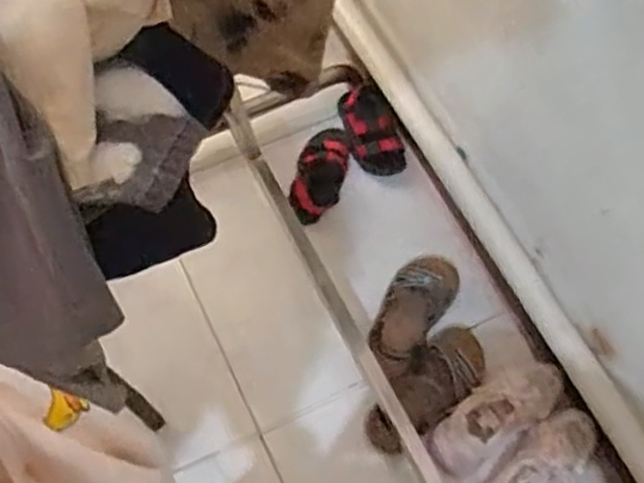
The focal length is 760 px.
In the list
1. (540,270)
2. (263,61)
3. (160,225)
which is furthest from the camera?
(540,270)

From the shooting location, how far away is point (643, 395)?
3.691ft

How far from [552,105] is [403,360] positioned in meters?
0.46

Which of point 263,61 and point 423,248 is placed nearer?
point 263,61

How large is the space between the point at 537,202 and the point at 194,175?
617mm

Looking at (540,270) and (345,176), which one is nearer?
(540,270)

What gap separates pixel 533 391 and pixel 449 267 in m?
0.26

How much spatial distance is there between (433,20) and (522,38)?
7.00 inches

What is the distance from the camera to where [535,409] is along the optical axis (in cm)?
120.5

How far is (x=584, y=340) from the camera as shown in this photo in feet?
3.87

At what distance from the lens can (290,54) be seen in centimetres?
109.7

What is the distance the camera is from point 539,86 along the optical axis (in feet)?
3.48

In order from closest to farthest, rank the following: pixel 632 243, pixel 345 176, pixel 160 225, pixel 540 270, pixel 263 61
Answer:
pixel 160 225 < pixel 632 243 < pixel 263 61 < pixel 540 270 < pixel 345 176

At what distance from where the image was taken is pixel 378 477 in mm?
1179

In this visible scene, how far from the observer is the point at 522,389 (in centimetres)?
119.1

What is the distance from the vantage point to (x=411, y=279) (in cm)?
131.5

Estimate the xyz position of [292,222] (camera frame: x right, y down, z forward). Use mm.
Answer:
(-55, -34, 1379)

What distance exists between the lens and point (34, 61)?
0.57 meters

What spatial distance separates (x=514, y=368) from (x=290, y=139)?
57.4 centimetres

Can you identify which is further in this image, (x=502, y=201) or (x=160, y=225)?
(x=502, y=201)

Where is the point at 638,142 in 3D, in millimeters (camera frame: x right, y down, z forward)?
(378, -118, 917)

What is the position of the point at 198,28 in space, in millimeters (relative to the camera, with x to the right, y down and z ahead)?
(-176, -305, 1079)

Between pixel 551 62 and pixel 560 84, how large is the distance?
3.1 centimetres
